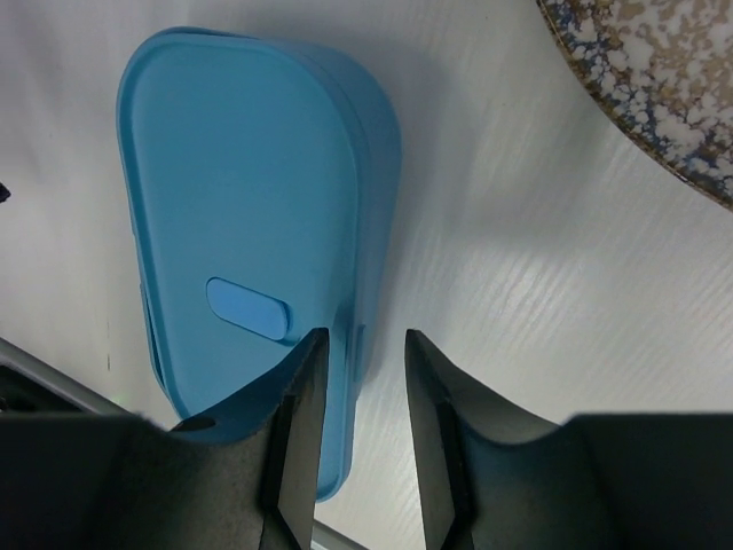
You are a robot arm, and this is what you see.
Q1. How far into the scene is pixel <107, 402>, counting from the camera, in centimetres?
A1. 34.6

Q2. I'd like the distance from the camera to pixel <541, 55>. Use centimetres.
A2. 14.4

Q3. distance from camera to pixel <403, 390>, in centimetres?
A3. 22.7

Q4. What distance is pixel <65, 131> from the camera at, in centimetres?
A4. 23.4

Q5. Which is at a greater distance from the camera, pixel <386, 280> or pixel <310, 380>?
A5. pixel <386, 280>

